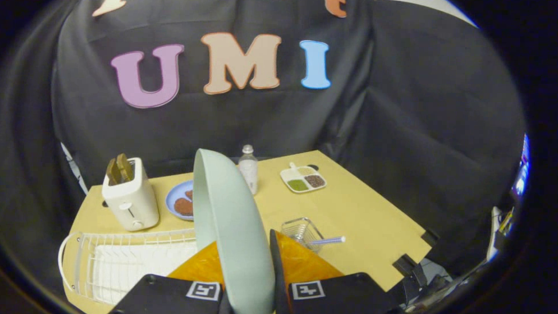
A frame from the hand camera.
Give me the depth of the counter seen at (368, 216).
Around 56.6 cm.
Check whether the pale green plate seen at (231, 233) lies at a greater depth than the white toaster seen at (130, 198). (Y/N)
N
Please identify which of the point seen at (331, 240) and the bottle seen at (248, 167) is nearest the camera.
Going with the point seen at (331, 240).
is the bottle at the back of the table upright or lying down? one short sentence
The bottle is standing upright.
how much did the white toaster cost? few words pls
Can't tell from a photo.
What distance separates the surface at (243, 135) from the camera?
The camera is 91.4 cm from the surface at (243, 135).
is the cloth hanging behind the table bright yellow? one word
No
